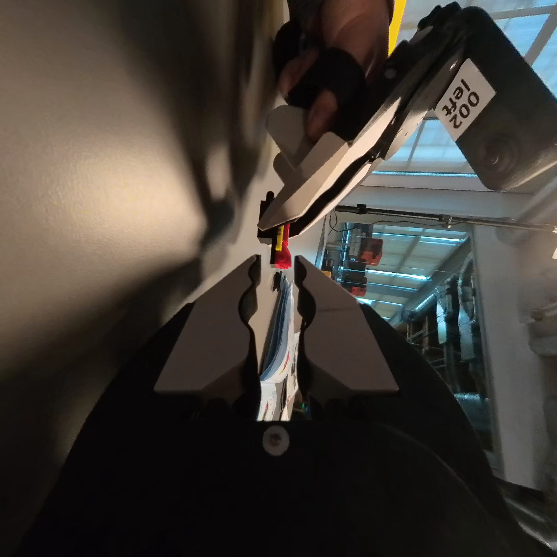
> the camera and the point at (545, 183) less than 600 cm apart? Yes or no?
yes
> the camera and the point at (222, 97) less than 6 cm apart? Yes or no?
no
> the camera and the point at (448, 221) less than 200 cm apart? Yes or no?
yes
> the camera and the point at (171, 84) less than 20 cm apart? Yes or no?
yes
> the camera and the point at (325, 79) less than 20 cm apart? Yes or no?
yes
